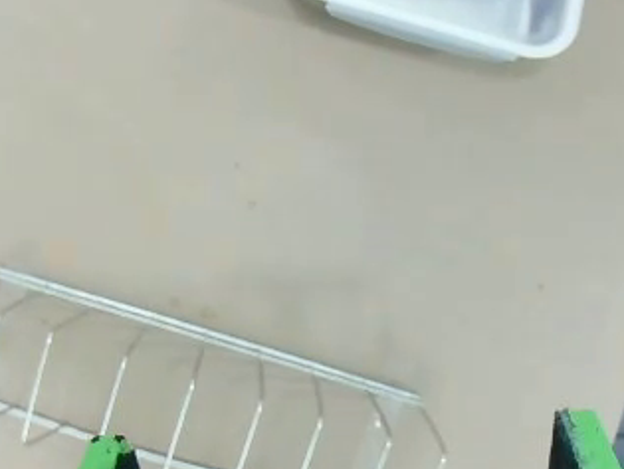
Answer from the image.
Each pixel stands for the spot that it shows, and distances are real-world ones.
The estimated distance from the point at x=216, y=303 to the point at x=58, y=109 is 6.8 inches.
The distance separating the point at x=48, y=448 and the point at x=583, y=84 is roughly 18.0 inches.
The point at x=216, y=303 appears at a camera distance of 18.5 inches.
The camera depth at the point at x=276, y=14 is 18.9 inches.
The straight-line distance between the point at x=276, y=14 and the point at x=474, y=133 is 6.2 inches.
